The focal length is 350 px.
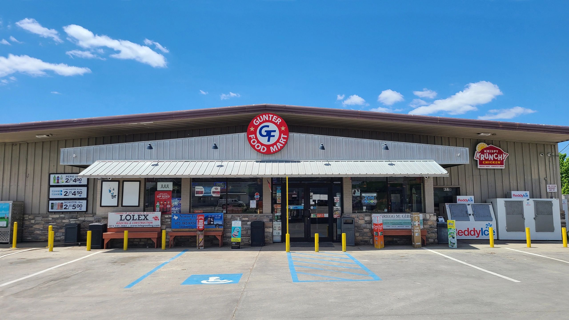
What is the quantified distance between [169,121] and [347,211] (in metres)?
8.14

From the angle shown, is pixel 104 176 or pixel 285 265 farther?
pixel 104 176

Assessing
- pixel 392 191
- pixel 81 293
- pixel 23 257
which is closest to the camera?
pixel 81 293

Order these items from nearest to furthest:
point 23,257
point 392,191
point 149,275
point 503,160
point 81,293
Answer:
point 81,293 < point 149,275 < point 23,257 < point 392,191 < point 503,160

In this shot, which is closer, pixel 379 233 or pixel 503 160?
pixel 379 233

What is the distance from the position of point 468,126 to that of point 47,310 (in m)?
15.7

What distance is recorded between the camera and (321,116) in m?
14.4

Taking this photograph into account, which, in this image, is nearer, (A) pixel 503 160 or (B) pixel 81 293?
(B) pixel 81 293

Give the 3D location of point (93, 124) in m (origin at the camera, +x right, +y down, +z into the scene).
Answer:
(-7.80, -1.44, 14.16)

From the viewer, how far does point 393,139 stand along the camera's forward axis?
16438 mm

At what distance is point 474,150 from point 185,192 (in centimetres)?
1405

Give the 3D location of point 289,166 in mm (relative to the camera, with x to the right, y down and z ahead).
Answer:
(178, 256, 13539)

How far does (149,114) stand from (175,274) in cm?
741

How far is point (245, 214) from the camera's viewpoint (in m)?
13.8

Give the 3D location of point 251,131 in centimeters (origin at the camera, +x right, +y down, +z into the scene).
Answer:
(-135, -118, 1420)

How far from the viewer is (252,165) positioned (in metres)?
13.6

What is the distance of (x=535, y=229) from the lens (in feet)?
51.6

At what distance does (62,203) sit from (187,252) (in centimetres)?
768

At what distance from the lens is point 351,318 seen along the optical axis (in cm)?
584

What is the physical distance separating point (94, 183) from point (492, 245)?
1727cm

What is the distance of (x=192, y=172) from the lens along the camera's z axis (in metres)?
12.9

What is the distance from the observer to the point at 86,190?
1602cm

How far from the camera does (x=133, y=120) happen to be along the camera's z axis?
1424 cm
